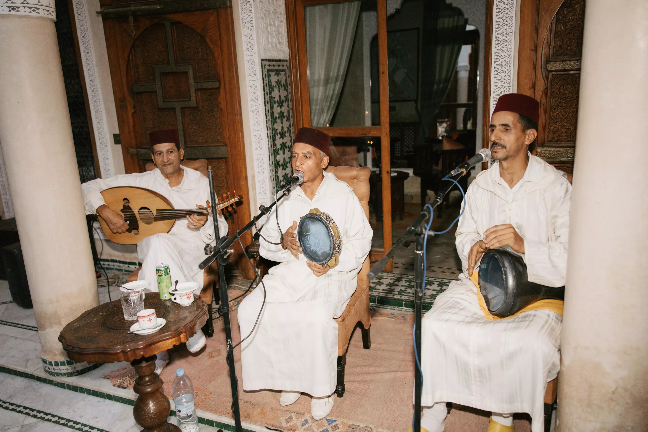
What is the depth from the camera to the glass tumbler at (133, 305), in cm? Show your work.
Opposite edges: (132, 290), (132, 320)
Physical size parallel to the image plane ≈ 17.2 cm
Size in the image = 320 − 290 = 30 px
Focal length ≈ 470 px
Depth = focal length × physical size / size in the image = 470 × 17.2 / 30 = 269.5 cm
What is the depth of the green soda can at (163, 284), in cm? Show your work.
Opposite edges: (161, 263), (167, 299)
Physical size parallel to the image plane ≈ 22.1 cm
Size in the image = √((167 − 161)² + (299 − 263)²) = 36 px
Depth = focal length × physical size / size in the image = 470 × 22.1 / 36 = 288.5 cm
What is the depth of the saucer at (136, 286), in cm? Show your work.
Opposite edges: (119, 286), (149, 285)
Physical size parallel to the image plane ≈ 17.5 cm
Size in the image = √((149 − 119)² + (286 − 285)²) = 30 px
Depth = focal length × physical size / size in the image = 470 × 17.5 / 30 = 274.2 cm
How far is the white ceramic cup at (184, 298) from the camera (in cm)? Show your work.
Opposite edges: (171, 299), (193, 296)
Physical size parallel to the image plane ≈ 13.2 cm
Size in the image = √((193 − 171)² + (299 − 296)²) = 22 px
Depth = focal length × physical size / size in the image = 470 × 13.2 / 22 = 282.0 cm
